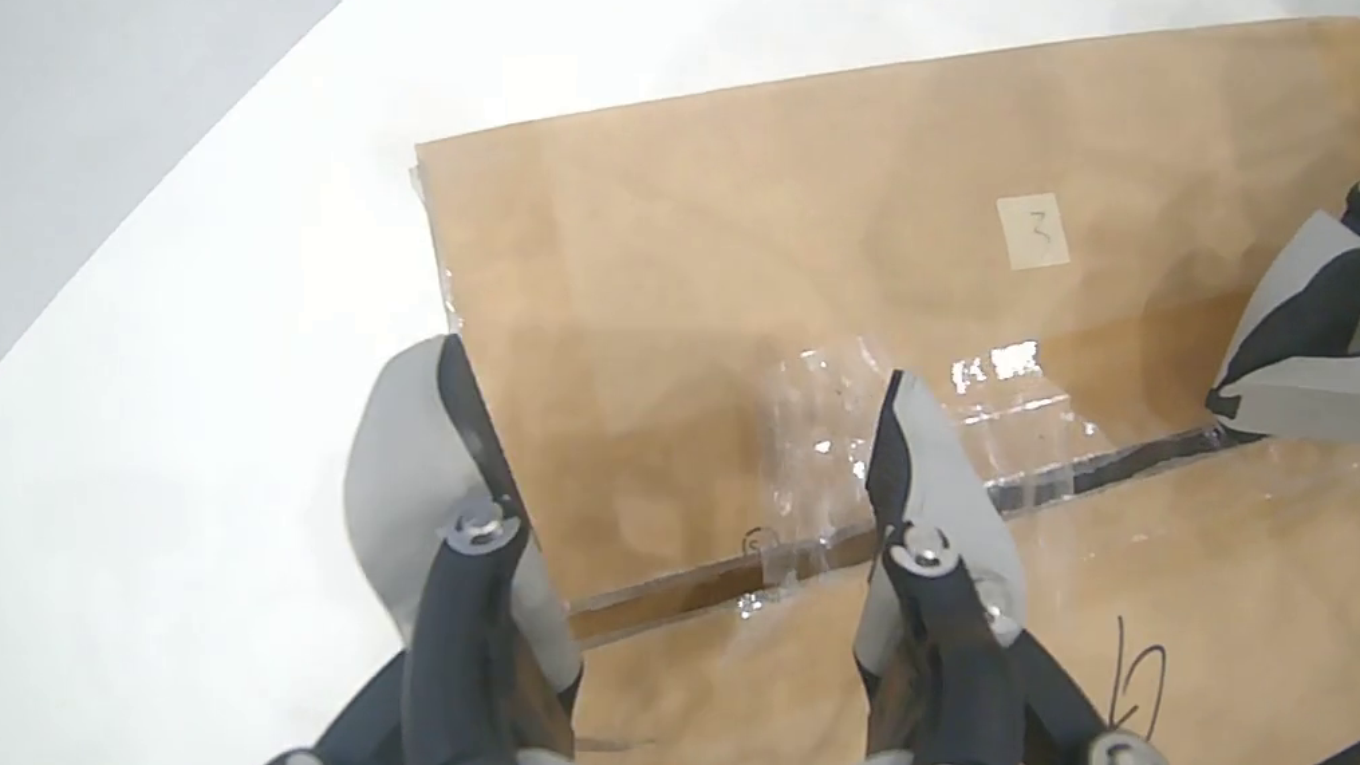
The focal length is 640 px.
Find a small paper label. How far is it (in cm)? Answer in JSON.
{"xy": [1033, 227], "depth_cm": 17.4}
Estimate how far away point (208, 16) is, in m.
0.876
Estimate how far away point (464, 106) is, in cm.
31.0
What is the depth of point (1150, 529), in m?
0.178
